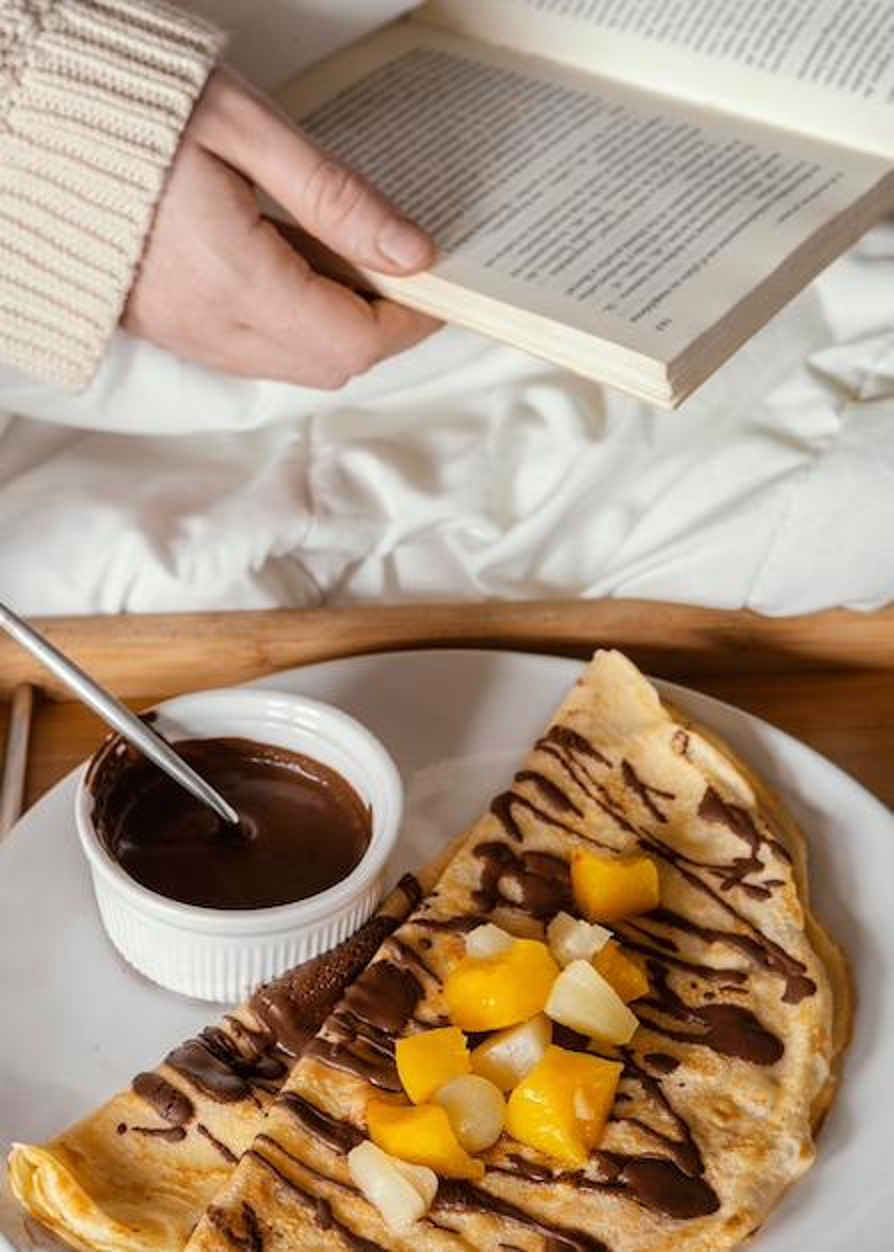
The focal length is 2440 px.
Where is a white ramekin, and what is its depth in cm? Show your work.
Location: (245, 933)
Edges: (157, 981), (345, 713)
Span in the image = sqrt((345 - 157)**2 + (981 - 713)**2) = 327 px
Actual span ~ 9.1 cm
Distance from the camera = focal length * actual span / span in the image = 2440 * 9.1 / 327 = 67.9 cm
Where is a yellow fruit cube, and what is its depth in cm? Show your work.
Location: (563, 1105)
Edges: (531, 1147), (599, 1057)
Span in the image = sqrt((599 - 531)**2 + (1147 - 1057)**2) = 113 px
Actual span ~ 2.9 cm
Distance from the camera = focal length * actual span / span in the image = 2440 * 2.9 / 113 = 62.6 cm
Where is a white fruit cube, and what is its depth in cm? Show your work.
Location: (591, 1005)
Edges: (557, 979), (631, 1039)
Span in the image = sqrt((631 - 557)**2 + (1039 - 979)**2) = 95 px
Actual span ~ 2.5 cm
Distance from the camera = focal length * actual span / span in the image = 2440 * 2.5 / 95 = 64.2 cm
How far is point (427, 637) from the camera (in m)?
0.817
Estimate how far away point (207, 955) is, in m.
0.672
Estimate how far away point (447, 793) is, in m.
0.762
